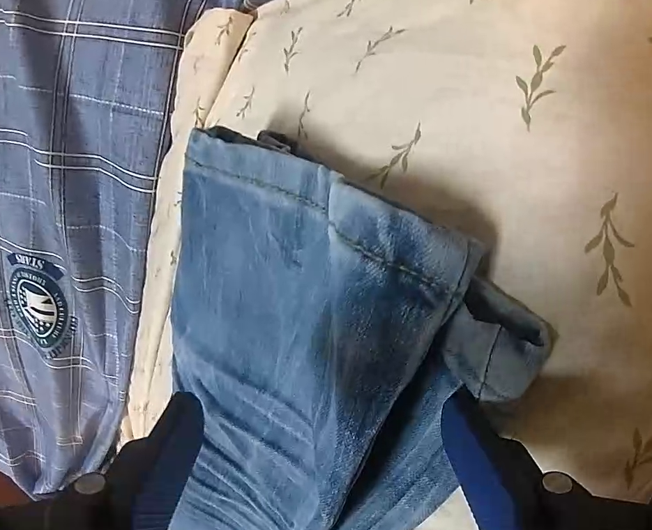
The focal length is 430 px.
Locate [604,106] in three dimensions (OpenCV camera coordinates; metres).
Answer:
(0.070, -0.040, 0.086)

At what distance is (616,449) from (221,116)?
287 millimetres

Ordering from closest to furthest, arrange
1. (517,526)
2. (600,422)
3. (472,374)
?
(517,526)
(600,422)
(472,374)

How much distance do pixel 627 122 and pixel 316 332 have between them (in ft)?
0.38

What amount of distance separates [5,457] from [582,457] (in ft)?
3.00

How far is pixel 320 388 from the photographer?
14.5 centimetres

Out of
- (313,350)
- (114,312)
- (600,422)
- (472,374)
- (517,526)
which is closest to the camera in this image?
(517,526)

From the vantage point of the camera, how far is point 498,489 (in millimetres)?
73

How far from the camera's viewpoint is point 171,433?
0.296 ft

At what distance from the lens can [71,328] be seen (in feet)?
1.71

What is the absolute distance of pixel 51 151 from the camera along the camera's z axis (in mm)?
407

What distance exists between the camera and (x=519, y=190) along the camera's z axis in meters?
0.11

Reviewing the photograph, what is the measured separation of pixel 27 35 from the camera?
1.115ft

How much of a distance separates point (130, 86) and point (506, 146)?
1.336 ft

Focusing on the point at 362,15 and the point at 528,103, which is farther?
the point at 362,15

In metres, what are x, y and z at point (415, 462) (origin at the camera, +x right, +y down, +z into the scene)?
(0.029, 0.062, 0.123)

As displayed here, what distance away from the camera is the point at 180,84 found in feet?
1.15

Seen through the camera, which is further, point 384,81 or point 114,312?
point 114,312

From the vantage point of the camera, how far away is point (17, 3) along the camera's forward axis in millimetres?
318

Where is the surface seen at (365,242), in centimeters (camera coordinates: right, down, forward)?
(1.2, -0.7, 12.6)

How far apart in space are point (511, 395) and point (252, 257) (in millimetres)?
115

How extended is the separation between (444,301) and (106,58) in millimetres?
439
